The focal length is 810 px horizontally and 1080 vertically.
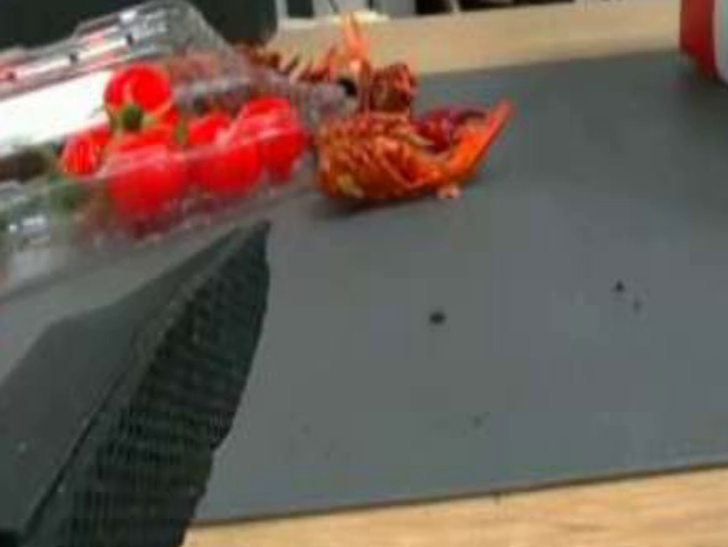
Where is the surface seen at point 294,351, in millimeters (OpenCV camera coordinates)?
(-21, 18, 269)

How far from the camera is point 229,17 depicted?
0.738m

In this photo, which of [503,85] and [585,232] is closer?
[585,232]

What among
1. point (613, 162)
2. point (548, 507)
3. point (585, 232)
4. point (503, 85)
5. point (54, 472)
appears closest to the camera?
point (54, 472)

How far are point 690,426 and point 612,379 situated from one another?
28mm

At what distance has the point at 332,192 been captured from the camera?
1.172 feet

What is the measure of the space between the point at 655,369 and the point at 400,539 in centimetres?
8.4

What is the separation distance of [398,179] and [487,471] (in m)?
0.172

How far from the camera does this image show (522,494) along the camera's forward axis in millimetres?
191

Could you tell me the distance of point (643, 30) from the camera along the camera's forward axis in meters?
0.606

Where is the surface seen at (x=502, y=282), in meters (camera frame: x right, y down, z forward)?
(0.049, 0.002, 0.280)

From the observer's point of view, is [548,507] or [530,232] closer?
[548,507]

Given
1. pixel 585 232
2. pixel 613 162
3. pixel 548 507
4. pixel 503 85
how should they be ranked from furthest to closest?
pixel 503 85 > pixel 613 162 > pixel 585 232 > pixel 548 507

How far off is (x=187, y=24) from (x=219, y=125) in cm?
15.9

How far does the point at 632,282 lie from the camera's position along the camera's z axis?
0.864 feet

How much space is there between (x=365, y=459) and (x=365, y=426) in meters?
0.013

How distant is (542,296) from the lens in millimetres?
268

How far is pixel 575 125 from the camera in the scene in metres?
0.418

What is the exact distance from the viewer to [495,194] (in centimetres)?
35.2

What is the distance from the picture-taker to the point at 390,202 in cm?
36.2

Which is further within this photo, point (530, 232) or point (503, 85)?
point (503, 85)

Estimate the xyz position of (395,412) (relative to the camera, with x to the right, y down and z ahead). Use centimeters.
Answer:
(1.0, 2.9, 22.9)

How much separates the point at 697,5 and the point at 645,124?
9.4 cm
